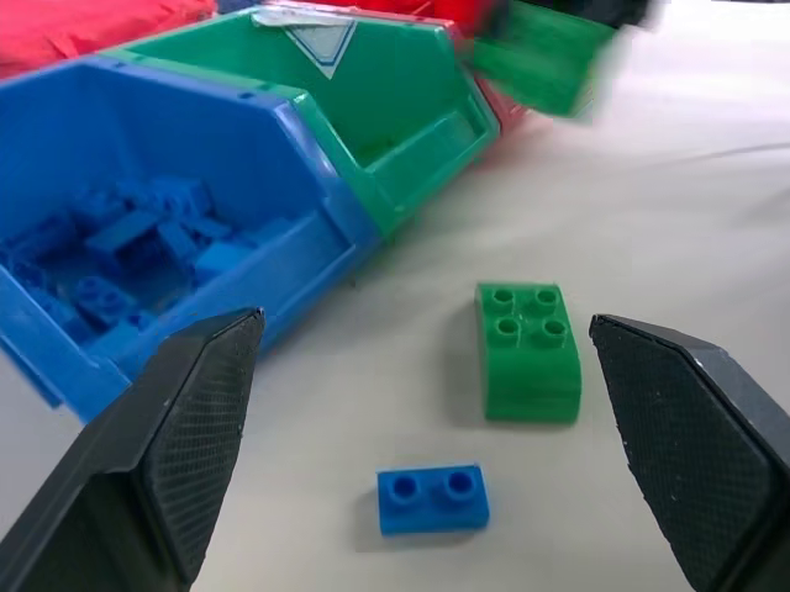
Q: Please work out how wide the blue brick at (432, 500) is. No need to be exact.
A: Around 0.02 metres
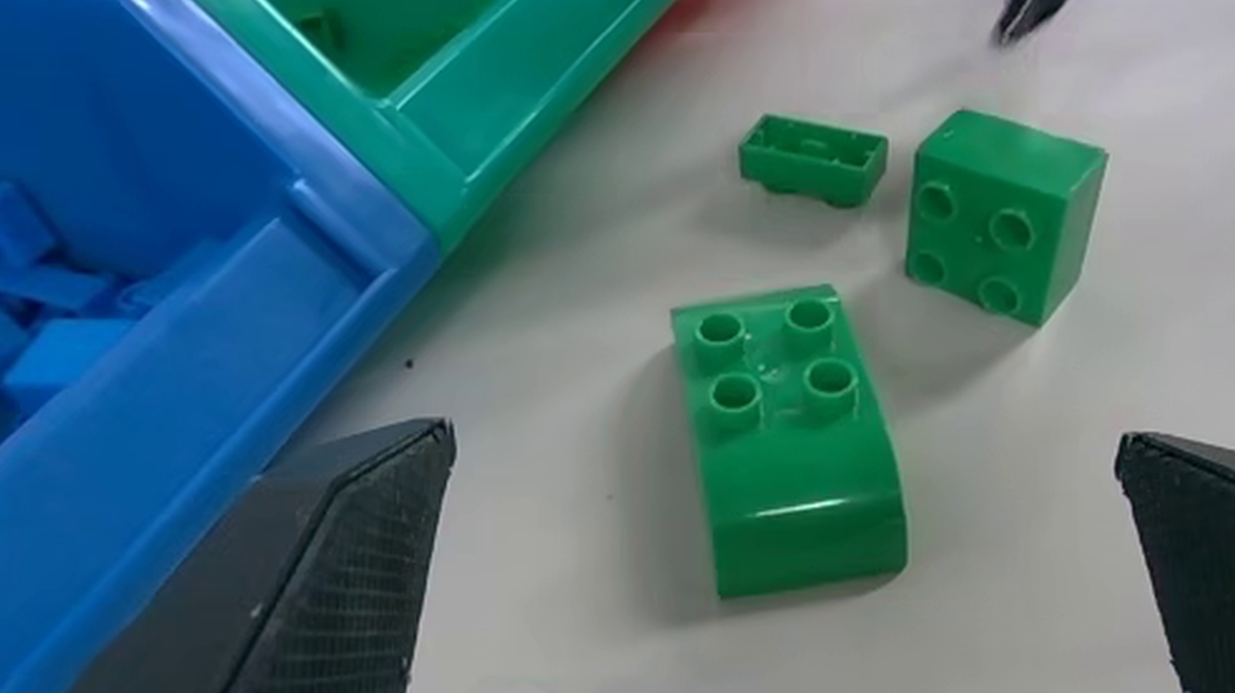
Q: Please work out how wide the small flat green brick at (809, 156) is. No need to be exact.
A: Around 0.02 metres
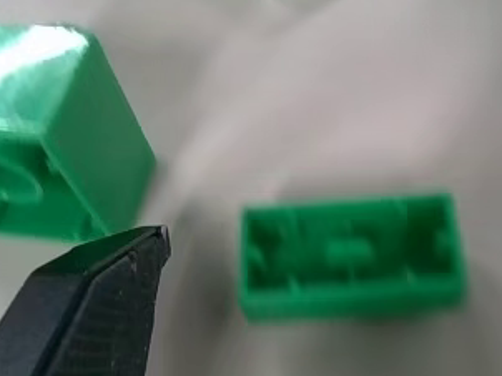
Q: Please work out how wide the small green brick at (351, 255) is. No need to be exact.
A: Around 0.02 metres
